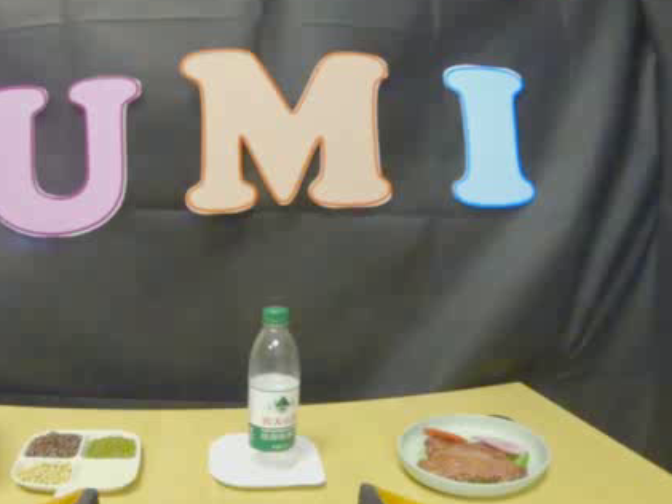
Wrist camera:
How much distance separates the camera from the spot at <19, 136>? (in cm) Looks like 75.5 centimetres.
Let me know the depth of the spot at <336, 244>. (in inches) It's about 35.5 inches away.
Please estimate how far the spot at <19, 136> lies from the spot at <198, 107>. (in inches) Around 12.4 inches, point to point.
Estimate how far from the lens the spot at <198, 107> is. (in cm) 83.7 centimetres from the camera.
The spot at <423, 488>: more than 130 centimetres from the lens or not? no
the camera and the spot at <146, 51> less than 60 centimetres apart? no
